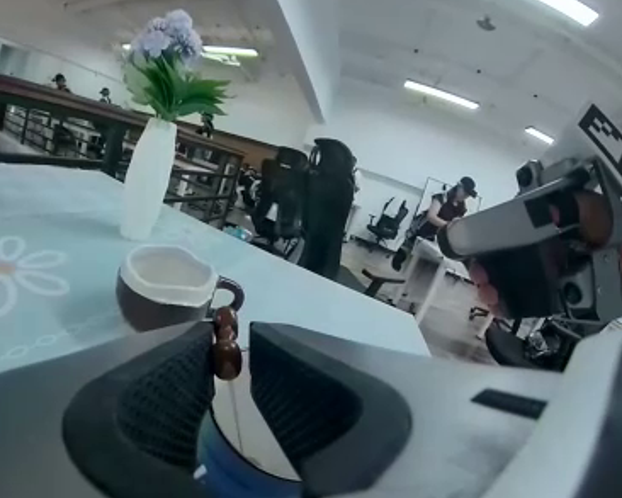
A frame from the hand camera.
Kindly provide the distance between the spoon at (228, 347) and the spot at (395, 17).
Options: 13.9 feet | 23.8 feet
13.9 feet
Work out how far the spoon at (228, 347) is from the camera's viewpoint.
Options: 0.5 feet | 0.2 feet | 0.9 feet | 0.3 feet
0.3 feet
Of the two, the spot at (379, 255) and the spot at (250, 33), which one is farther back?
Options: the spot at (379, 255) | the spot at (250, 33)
the spot at (379, 255)
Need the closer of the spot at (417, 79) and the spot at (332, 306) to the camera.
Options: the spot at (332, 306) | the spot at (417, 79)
the spot at (332, 306)
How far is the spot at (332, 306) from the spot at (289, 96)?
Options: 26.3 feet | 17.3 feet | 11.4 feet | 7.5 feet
17.3 feet
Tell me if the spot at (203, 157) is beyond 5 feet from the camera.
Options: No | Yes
Yes
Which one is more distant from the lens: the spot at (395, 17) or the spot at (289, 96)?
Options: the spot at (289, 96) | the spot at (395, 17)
the spot at (289, 96)
